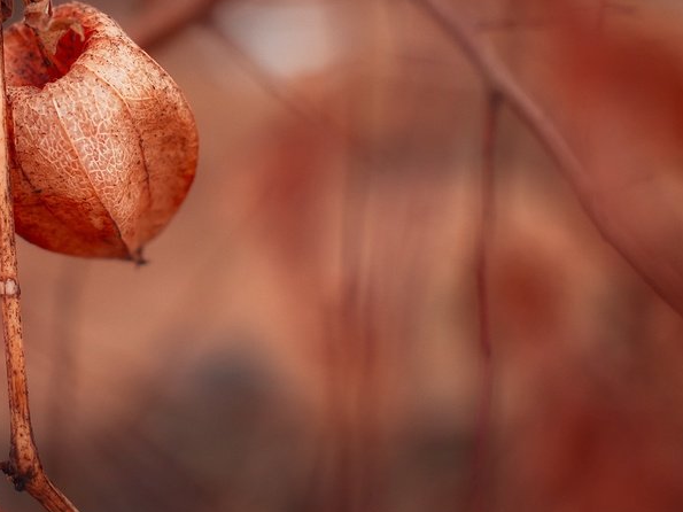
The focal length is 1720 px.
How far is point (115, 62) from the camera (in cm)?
26.3
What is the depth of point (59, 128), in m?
0.26
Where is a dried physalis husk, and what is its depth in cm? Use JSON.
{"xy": [87, 136], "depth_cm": 25.9}
